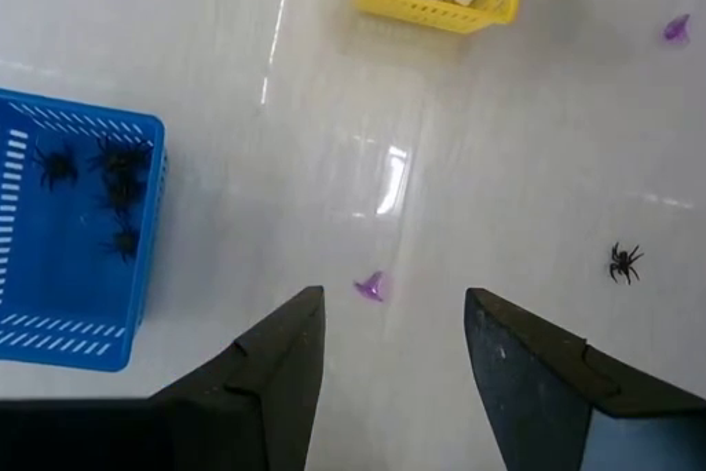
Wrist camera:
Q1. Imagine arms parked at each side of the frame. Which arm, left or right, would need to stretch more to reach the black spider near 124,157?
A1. Right

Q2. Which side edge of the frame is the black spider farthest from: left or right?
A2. Right

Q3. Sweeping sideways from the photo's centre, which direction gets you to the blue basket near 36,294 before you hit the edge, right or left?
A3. Left

